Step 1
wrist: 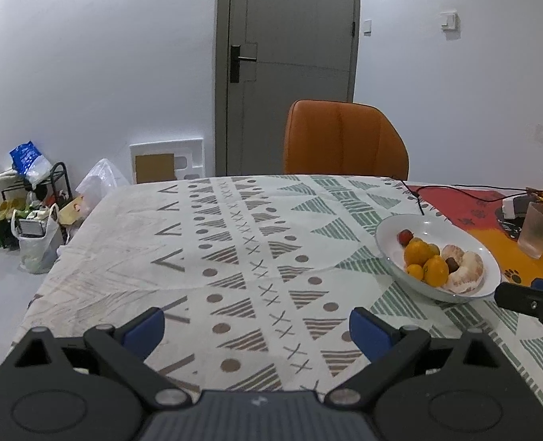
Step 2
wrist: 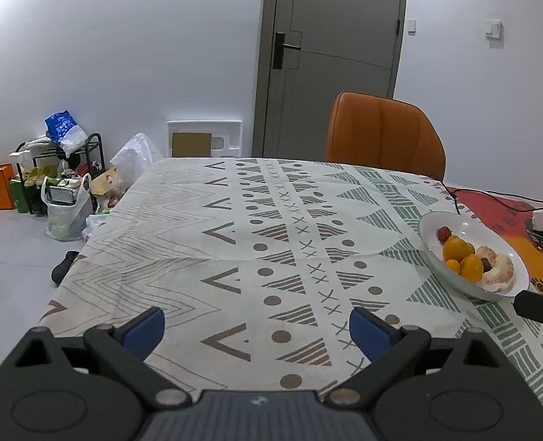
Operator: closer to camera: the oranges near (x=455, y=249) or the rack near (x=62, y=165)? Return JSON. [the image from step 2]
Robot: {"answer": "oranges"}
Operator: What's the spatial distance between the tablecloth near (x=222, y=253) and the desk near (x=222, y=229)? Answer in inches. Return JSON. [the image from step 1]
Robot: {"answer_in": 2.7}
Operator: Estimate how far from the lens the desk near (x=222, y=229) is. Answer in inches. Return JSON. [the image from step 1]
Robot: {"answer_in": 17.6}
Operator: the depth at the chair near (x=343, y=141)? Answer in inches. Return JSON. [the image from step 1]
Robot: {"answer_in": 37.5}
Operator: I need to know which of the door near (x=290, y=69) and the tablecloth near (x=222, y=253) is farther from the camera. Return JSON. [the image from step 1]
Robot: {"answer": "door"}
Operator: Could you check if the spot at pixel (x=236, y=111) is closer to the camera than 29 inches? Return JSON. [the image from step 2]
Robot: {"answer": false}
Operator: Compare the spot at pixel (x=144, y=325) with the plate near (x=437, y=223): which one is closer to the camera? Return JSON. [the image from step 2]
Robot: {"answer": "spot at pixel (x=144, y=325)"}
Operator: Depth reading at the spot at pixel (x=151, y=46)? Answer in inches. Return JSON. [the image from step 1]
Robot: {"answer_in": 54.4}
